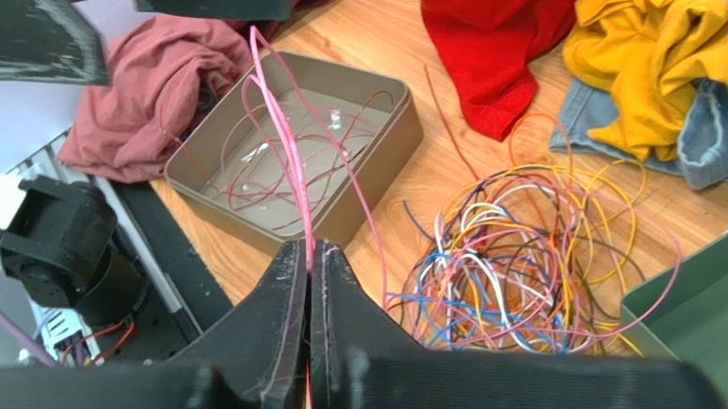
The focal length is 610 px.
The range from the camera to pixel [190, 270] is 57.7 cm.
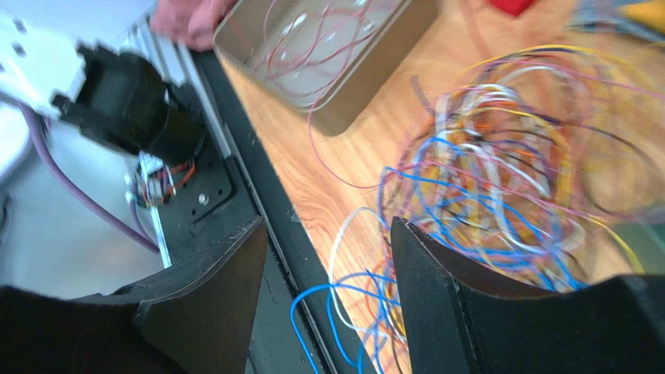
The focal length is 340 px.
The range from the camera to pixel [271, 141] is 37.6 cm.
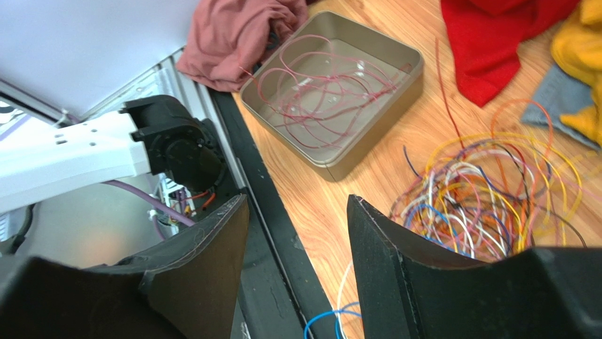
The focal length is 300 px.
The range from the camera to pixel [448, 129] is 36.7 cm.
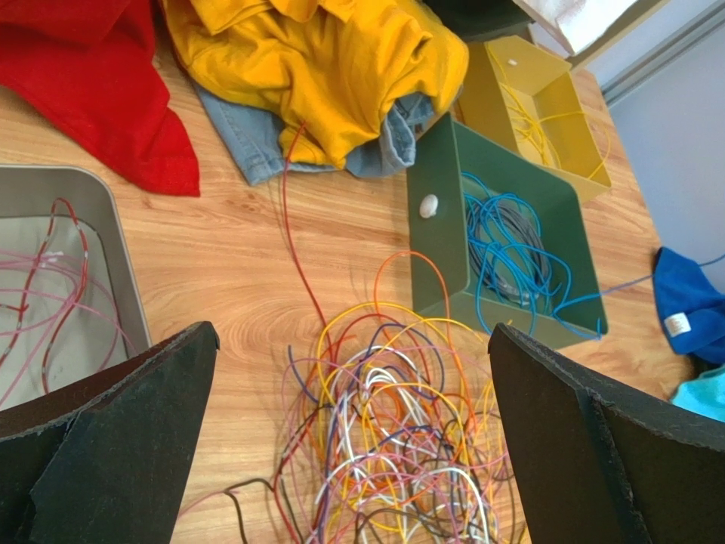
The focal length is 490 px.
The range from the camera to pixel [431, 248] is 42.4 cm.
